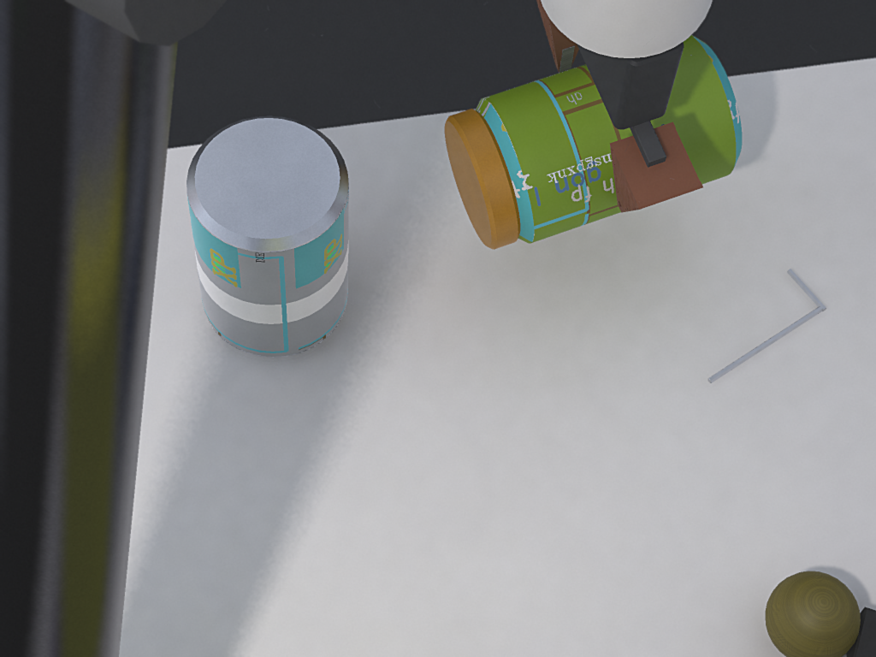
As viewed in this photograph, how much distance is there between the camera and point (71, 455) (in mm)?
427

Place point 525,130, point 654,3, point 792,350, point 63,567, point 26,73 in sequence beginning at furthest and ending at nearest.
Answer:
point 792,350
point 525,130
point 654,3
point 63,567
point 26,73

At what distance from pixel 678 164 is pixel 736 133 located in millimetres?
85

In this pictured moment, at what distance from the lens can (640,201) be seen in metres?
0.759

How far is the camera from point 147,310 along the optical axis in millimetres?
408

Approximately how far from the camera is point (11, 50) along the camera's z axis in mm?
336

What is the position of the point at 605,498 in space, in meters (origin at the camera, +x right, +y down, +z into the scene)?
(0.081, 0.082, 0.849)

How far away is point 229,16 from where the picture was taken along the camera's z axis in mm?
1757

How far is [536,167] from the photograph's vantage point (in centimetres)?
81.9

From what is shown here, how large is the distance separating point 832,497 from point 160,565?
0.326 m

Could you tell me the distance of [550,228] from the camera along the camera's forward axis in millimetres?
841

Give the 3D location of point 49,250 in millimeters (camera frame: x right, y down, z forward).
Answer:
(-83, -17, 373)

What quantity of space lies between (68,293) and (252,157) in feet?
1.396

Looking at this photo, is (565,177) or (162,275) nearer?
(565,177)

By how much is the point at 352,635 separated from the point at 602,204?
23.6 centimetres

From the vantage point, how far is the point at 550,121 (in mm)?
822

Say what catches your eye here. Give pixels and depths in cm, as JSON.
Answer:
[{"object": "jar", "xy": [562, 150], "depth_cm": 82.0}, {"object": "ball", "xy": [812, 616], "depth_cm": 78.1}]
